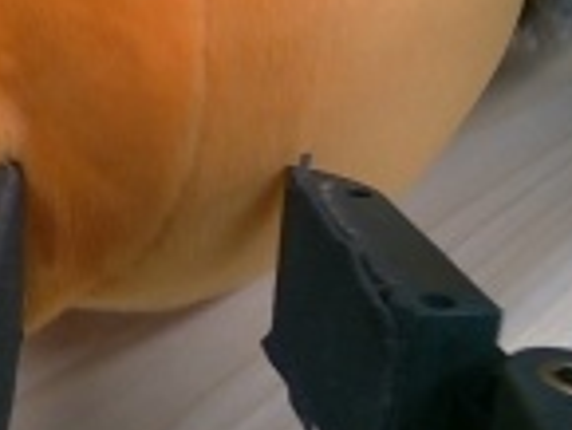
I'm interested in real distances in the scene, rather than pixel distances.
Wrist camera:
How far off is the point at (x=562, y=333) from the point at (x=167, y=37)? Approx. 11.4 cm.
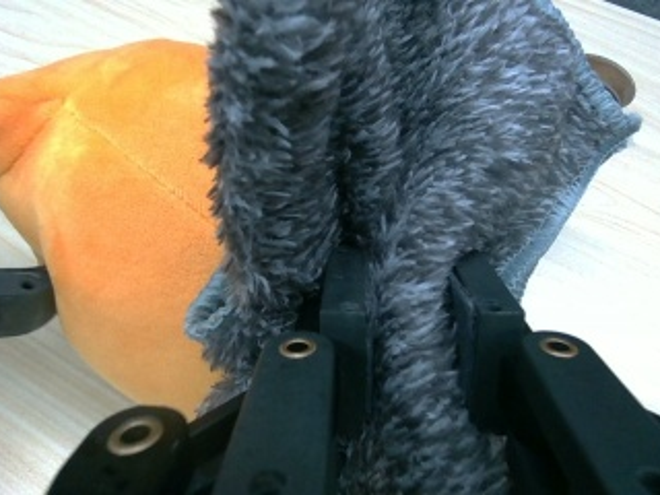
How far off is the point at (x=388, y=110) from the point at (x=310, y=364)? Approx. 4.9 cm.
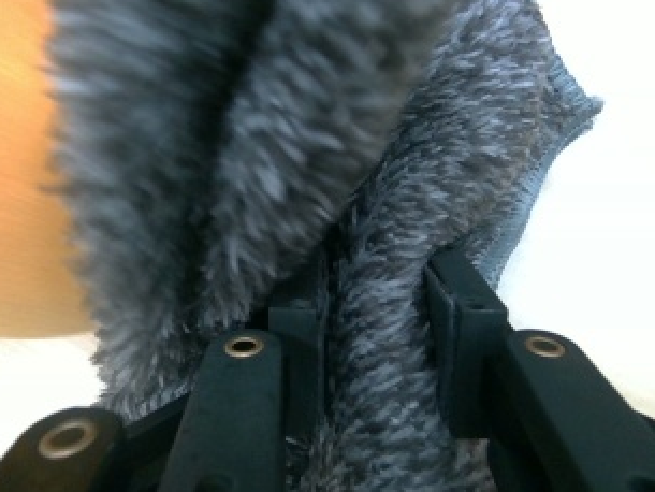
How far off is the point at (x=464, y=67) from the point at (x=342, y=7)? Approx. 3.9 cm.
